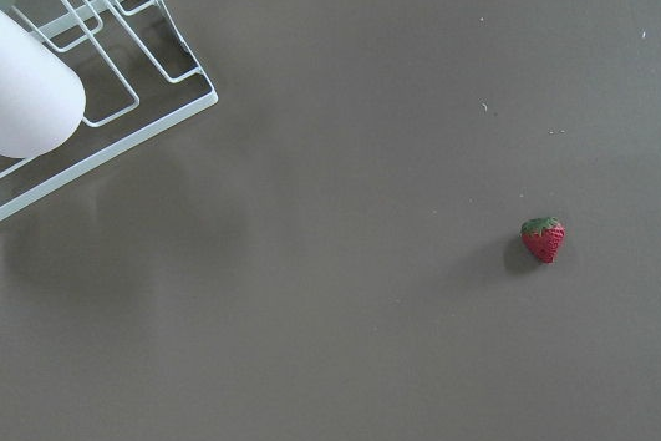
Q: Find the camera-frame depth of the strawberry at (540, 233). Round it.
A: about 44 cm
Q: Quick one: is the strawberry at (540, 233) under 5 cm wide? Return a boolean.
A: true
